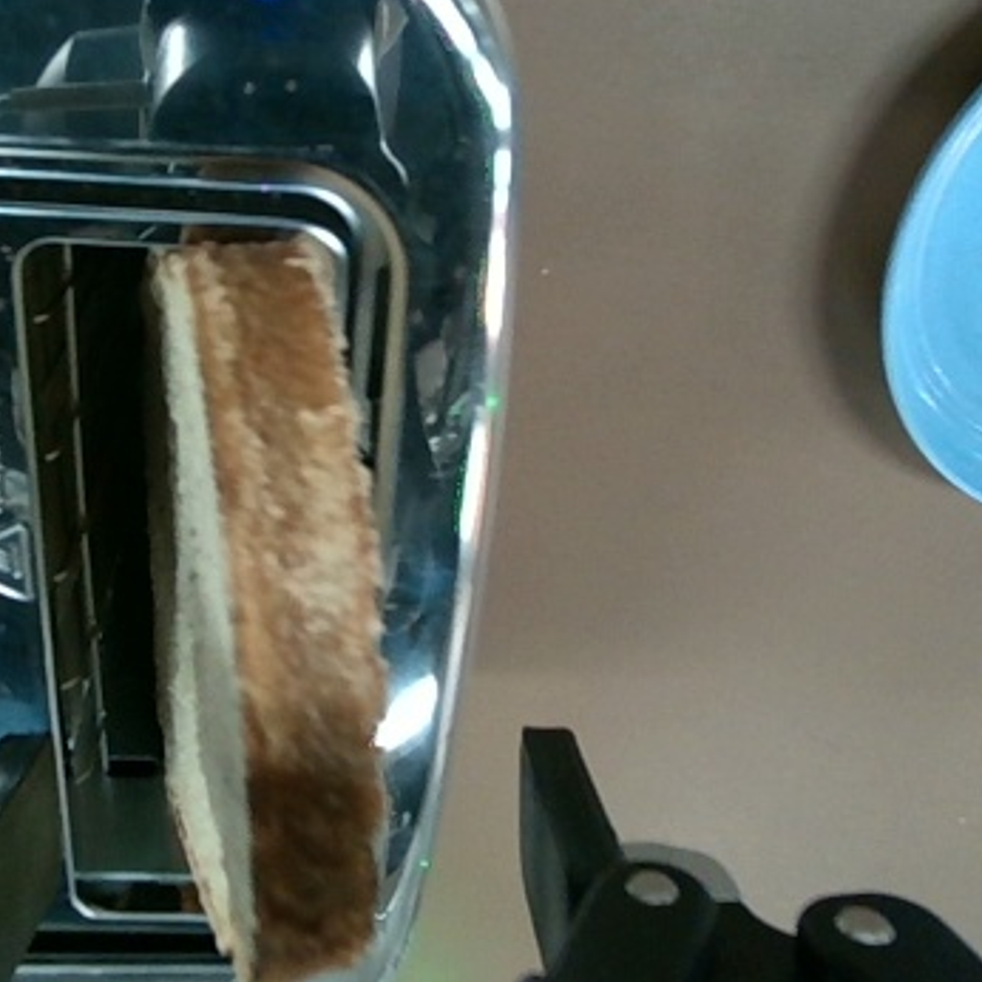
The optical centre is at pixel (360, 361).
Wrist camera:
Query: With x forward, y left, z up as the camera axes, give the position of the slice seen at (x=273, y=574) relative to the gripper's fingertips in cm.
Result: (-4.7, -0.1, 4.0)
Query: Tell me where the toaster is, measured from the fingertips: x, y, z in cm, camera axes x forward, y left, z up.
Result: (-3.6, 3.0, 10.2)
